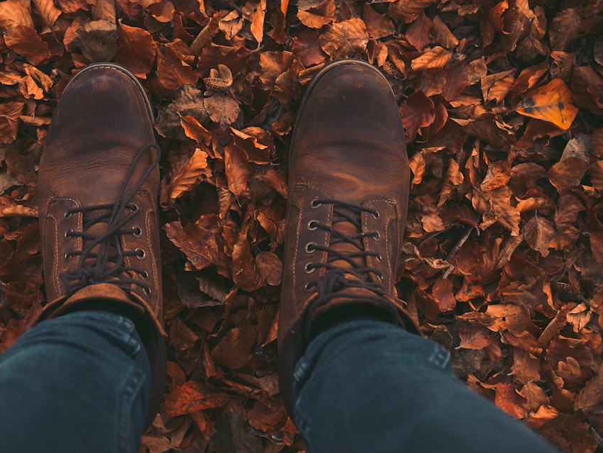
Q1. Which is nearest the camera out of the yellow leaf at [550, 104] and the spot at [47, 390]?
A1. the spot at [47, 390]

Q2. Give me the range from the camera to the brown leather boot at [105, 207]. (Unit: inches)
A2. 19.9 in

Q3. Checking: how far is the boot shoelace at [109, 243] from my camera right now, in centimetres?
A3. 48.9 cm

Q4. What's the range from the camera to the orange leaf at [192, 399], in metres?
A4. 0.516 m

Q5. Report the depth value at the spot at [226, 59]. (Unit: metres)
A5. 0.491 m

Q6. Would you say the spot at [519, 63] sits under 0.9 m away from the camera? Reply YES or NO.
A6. YES

